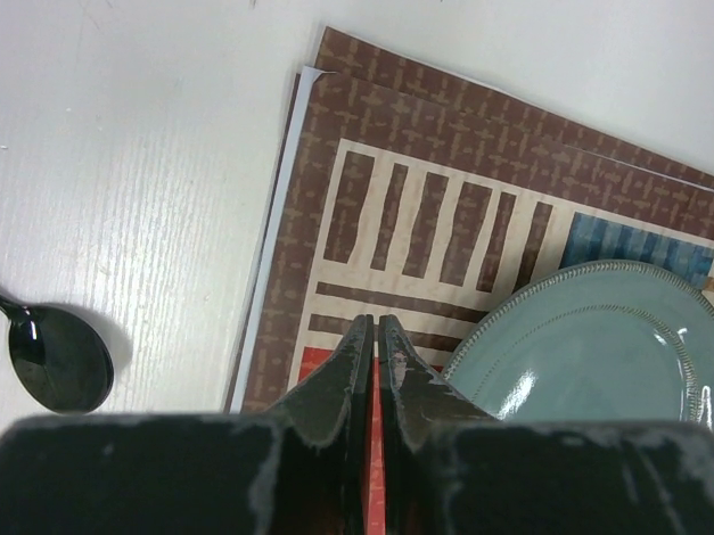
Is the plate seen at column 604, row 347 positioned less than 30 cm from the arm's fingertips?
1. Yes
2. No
1.
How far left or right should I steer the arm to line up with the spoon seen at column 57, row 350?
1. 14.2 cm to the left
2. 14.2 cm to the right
1.
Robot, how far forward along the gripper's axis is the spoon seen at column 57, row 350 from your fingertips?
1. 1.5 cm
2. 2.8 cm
2.
